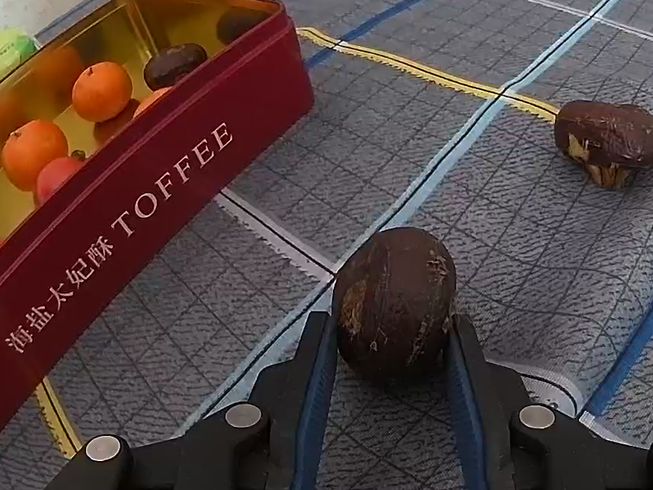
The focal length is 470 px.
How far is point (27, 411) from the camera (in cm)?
12.6
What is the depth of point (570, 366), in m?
0.106
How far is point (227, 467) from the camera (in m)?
0.063
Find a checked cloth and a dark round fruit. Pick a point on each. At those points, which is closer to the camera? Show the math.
Checked cloth: at (538, 9), depth ≈ 25.9 cm
Dark round fruit: at (395, 302), depth ≈ 10.7 cm
Compare the depths: 10.7 < 25.9
Closer to the camera: dark round fruit
